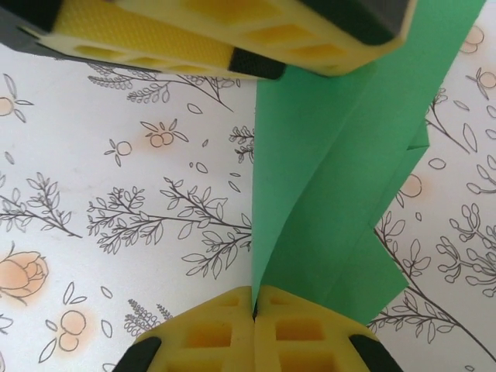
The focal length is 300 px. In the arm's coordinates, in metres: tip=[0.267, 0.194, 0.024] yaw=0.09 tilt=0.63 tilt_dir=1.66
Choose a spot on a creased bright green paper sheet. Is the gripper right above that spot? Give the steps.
Creased bright green paper sheet: pixel (305, 225)
Going straight down, the gripper lands at: (253, 294)
Gap right in the picture ≈ 0.018 m
Gap up in the picture ≈ 0.023 m
Picture right, in the arm's axes = (cos(yaw), sin(yaw)) = (cos(0.09), sin(0.09)) = (0.996, 0.090)
Picture up, in the arm's axes = (-sin(yaw), cos(yaw)) = (-0.090, 0.996)
Move = gap right · picture right + gap up · picture up = 0.018 · (0.996, 0.090) + 0.023 · (-0.090, 0.996) = (0.016, 0.025) m
Goal = tip + move = (0.267, 0.194) + (0.016, 0.025) = (0.283, 0.219) m
Distance to move = √(0.016² + 0.025²) = 0.030 m
Lined up (within 0.02 m)? 0.030 ≥ 0.02, so no
